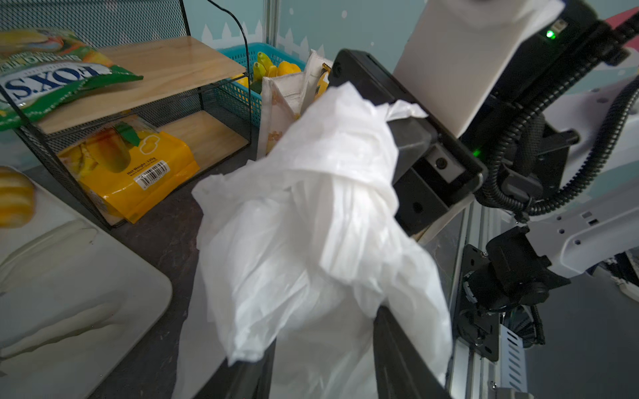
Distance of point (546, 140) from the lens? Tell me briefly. Around 18.2 cm.
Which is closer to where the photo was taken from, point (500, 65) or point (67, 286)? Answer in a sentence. Point (500, 65) is nearer the lens.
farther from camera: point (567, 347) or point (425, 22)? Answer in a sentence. My answer is point (567, 347).
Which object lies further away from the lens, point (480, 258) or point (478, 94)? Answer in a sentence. Point (480, 258) is further away.
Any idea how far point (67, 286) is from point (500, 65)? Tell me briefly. Somewhere around 46.5 cm.
